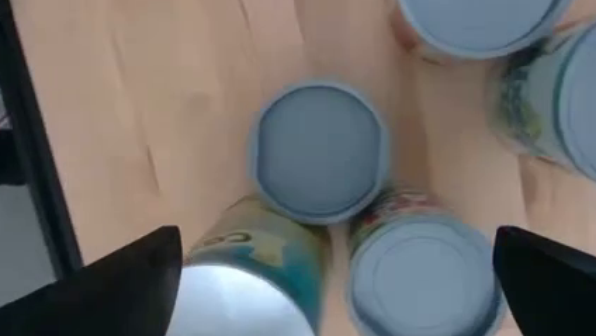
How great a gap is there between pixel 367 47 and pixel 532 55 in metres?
0.077

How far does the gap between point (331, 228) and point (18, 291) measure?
1.208m

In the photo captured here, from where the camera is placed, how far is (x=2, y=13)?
0.792 feet

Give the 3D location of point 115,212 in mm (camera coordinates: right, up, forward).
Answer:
(-100, -25, 253)

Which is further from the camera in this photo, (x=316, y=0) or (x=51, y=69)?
(x=51, y=69)

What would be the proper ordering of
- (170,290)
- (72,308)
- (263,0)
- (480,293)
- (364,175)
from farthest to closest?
(263,0), (364,175), (480,293), (170,290), (72,308)

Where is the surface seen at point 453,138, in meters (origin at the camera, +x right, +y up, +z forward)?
(0.077, 0.015, 0.225)

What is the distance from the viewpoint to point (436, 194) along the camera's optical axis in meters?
0.230

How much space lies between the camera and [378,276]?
187 mm

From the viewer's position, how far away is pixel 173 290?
100mm

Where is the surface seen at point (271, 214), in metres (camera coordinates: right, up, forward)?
(-0.012, -0.021, 0.205)

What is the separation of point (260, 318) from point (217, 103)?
124mm

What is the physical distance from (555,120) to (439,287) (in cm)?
8.1

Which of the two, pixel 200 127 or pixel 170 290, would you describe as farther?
pixel 200 127

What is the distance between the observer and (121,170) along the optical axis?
24.9 centimetres

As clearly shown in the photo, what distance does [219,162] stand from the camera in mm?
241

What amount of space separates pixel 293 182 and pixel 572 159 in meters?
0.112

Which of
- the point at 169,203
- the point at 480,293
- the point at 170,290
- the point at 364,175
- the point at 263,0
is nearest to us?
the point at 170,290

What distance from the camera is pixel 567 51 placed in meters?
0.143

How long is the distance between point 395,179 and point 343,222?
0.035 meters

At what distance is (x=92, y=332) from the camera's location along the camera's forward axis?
0.069 m

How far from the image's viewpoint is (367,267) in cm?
18.7

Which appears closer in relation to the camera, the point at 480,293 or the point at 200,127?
the point at 480,293
